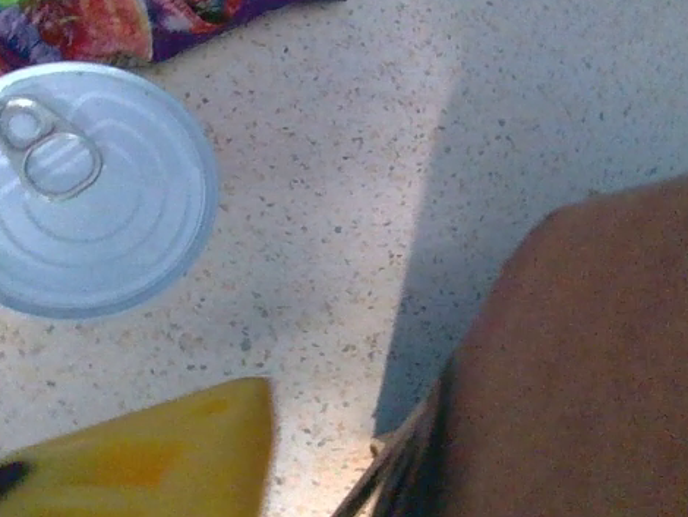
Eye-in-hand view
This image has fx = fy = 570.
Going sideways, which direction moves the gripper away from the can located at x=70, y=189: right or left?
right

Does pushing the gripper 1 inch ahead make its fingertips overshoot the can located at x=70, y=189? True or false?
false

